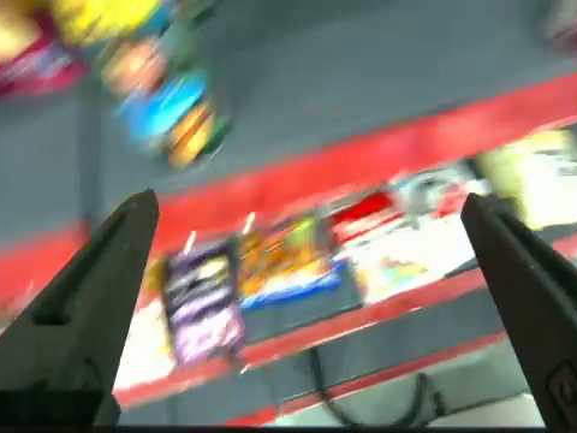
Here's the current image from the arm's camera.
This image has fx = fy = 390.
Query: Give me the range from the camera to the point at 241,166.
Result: Around 11.3 in.
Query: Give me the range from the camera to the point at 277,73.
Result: Around 13.4 in.
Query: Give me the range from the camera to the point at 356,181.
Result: Around 12.2 in.
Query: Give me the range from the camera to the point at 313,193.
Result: Around 12.1 in.
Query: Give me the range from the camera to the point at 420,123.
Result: Around 11.6 in.
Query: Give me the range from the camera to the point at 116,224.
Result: Around 4.2 in.
